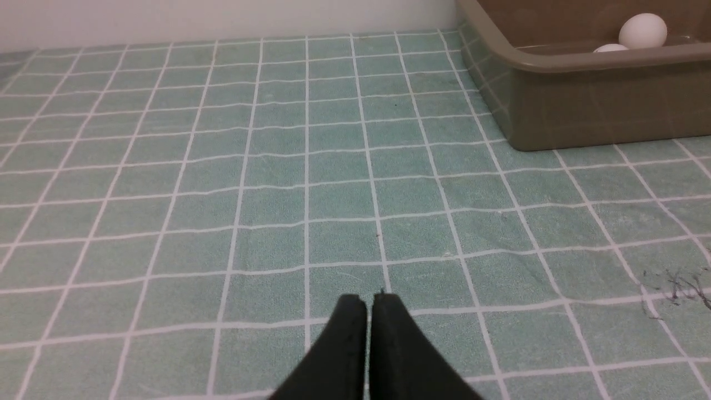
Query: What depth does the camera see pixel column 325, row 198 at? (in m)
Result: roughly 0.351 metres
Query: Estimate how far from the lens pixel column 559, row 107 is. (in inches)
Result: roughly 13.8 inches
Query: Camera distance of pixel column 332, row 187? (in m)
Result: roughly 0.359 metres
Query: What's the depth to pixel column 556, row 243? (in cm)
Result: roughly 31.6 centimetres
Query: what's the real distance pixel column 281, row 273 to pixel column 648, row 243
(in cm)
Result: roughly 22.8 centimetres
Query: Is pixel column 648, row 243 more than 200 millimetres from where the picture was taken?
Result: yes
